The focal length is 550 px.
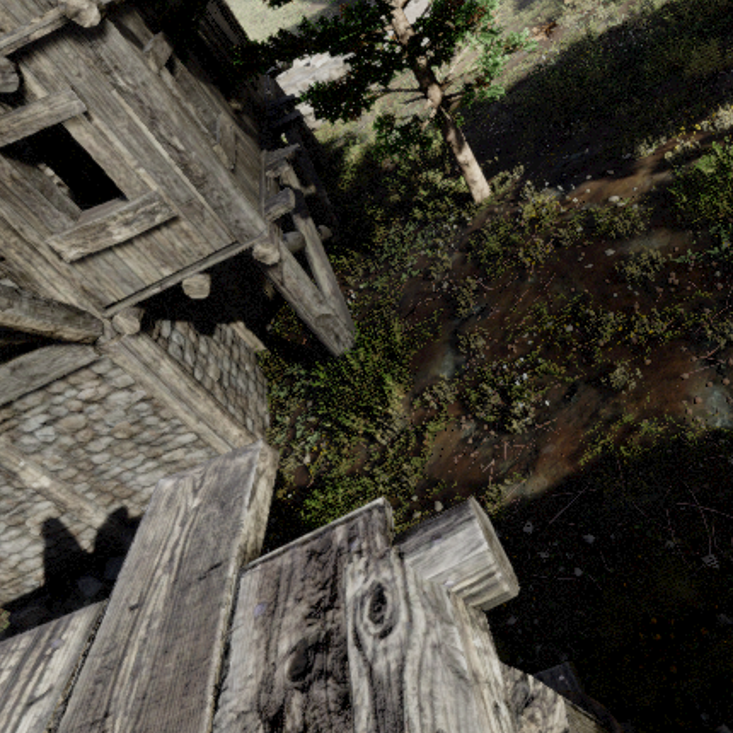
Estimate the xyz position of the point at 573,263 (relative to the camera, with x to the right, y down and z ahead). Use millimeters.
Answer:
(2807, -1399, 6982)

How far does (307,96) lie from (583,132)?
16.4ft

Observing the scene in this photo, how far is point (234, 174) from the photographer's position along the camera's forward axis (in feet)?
23.3

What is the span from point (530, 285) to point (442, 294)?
1.76m

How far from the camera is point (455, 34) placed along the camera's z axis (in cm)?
623

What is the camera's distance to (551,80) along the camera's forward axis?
10.7m

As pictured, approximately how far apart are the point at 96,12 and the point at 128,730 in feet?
19.5

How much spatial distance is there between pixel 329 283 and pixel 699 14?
802 centimetres

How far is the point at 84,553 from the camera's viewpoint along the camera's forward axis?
32.2 ft

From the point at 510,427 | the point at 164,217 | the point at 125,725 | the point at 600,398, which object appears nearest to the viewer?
the point at 125,725

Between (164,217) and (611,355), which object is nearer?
(611,355)

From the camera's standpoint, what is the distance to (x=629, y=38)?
10.0 metres

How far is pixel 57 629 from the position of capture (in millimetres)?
1958

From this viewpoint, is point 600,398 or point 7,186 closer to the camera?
point 600,398

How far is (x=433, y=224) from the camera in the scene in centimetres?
1051

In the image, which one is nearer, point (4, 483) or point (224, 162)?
point (224, 162)

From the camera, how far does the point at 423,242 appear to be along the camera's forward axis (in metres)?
10.3

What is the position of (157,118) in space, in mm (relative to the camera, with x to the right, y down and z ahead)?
(-2153, -2635, 5995)

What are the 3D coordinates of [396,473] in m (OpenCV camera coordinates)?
(0.42, 1.32, 6.94)

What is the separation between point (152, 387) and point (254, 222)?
2.72 metres

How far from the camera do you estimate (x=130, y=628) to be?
176 centimetres

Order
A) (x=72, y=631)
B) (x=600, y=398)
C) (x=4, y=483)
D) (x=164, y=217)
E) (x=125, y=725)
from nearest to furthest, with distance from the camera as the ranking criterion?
(x=125, y=725) < (x=72, y=631) < (x=600, y=398) < (x=164, y=217) < (x=4, y=483)

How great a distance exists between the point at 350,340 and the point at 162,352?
2527mm
